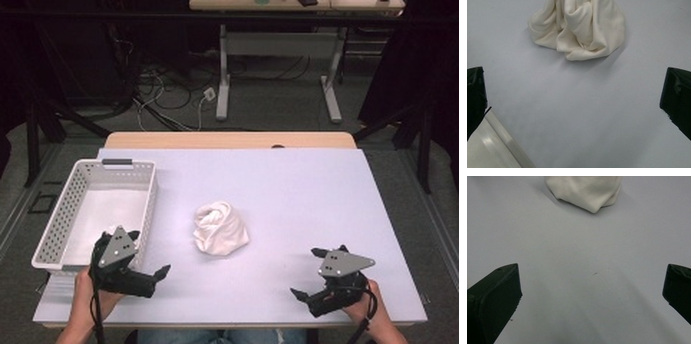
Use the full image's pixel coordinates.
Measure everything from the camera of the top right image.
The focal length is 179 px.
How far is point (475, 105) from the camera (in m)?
0.080
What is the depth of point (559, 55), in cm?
25.4
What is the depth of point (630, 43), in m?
0.256
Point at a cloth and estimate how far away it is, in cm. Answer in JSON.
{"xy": [579, 17], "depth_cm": 20.3}
